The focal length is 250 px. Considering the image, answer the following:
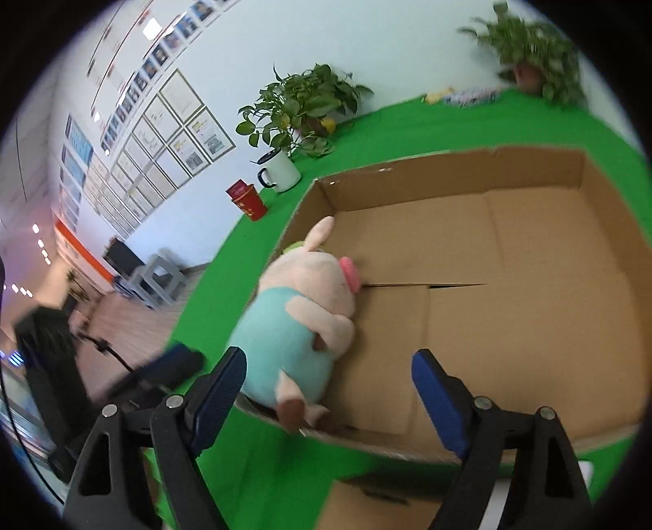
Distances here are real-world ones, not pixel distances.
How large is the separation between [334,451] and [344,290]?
15.8 centimetres

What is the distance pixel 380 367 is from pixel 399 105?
0.95 meters

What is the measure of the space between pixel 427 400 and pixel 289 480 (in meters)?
0.20

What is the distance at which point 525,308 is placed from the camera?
0.18 meters

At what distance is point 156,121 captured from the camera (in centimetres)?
103.5

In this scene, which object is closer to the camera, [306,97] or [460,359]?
[460,359]

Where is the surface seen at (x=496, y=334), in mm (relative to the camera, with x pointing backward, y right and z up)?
(-187, 156, -51)

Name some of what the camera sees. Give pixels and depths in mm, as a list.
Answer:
- pig (293, 326): 197 mm

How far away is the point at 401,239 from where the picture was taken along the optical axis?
32.0 centimetres

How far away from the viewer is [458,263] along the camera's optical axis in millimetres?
254

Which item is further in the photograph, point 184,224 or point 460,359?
point 184,224

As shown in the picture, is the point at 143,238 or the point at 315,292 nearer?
the point at 315,292

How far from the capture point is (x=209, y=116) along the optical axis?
1.01 m

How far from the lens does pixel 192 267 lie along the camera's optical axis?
2021mm

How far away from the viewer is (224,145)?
1150 millimetres

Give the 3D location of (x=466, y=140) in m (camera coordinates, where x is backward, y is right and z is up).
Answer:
(-0.409, 0.297, 0.294)

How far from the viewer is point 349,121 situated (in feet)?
2.79

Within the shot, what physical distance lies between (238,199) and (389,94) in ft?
2.44
